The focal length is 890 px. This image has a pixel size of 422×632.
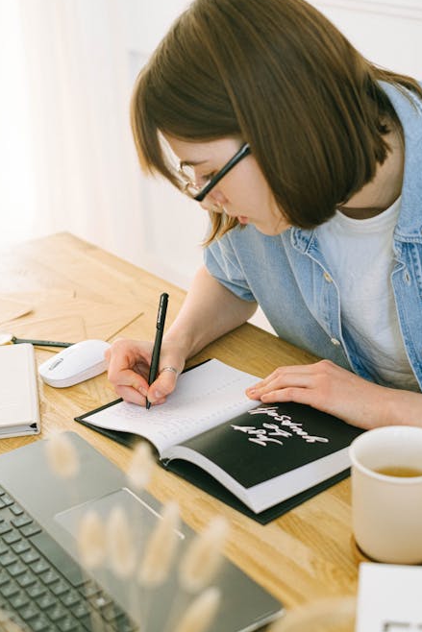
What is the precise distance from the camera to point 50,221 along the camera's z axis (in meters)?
3.19

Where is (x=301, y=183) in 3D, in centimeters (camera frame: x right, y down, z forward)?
(11, -16, 108)

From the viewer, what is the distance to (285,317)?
1.44 m

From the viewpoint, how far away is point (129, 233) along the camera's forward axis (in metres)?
3.33

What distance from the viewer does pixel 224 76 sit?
1006mm

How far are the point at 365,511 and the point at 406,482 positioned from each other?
0.21 feet

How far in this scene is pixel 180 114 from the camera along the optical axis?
41.3 inches

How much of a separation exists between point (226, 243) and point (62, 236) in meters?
0.52

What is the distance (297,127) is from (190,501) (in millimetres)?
445

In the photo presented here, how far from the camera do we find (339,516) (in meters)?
0.96

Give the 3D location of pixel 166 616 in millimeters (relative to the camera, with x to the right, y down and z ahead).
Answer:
(-40, 273, 812)

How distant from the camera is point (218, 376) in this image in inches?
50.6

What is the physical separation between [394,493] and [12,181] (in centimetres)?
253

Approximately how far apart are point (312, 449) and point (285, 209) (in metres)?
0.30

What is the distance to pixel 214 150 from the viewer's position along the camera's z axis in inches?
41.8

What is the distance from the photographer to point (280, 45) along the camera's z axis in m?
1.01

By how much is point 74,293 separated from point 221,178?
59 centimetres

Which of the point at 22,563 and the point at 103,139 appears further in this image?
the point at 103,139

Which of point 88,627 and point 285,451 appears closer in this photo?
point 88,627

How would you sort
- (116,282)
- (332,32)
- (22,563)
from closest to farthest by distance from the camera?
1. (22,563)
2. (332,32)
3. (116,282)

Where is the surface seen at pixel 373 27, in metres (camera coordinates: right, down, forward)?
(0.37, -0.66, 2.06)

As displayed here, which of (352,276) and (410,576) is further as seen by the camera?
(352,276)

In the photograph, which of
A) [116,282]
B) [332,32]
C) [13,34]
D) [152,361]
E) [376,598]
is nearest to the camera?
[376,598]
